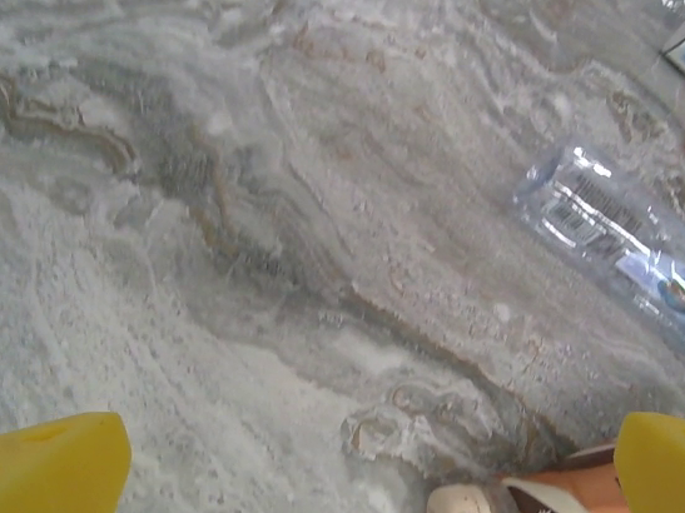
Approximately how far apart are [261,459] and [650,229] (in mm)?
217

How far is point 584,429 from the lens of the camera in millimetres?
251

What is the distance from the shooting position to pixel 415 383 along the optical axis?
0.232 m

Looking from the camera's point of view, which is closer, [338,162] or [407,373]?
[407,373]

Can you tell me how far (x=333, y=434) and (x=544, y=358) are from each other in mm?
123

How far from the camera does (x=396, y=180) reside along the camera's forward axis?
0.887 ft

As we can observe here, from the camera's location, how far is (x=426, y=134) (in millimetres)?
289

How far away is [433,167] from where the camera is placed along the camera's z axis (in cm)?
28.2

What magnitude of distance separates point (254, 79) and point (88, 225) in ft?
0.378

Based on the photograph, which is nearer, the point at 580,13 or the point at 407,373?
the point at 407,373

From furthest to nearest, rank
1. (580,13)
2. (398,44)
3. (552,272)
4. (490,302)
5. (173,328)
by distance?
1. (580,13)
2. (398,44)
3. (552,272)
4. (490,302)
5. (173,328)

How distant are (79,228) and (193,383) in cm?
8.1

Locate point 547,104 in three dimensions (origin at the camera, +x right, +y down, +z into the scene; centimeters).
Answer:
(14.3, -10.6, 33.3)

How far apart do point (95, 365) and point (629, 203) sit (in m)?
0.257

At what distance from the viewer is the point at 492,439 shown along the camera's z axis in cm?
23.4

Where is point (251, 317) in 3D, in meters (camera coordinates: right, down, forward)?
(-0.040, 0.027, 0.220)

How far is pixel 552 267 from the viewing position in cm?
28.3

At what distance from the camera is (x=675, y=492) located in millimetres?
75

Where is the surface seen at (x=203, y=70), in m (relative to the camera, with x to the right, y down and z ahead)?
(-0.072, -0.096, 0.257)

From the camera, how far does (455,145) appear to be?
0.293 metres

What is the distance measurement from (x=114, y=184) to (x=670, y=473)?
0.730 feet

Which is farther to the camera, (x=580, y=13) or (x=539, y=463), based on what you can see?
(x=580, y=13)

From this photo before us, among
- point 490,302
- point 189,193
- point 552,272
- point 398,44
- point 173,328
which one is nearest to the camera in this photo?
point 173,328
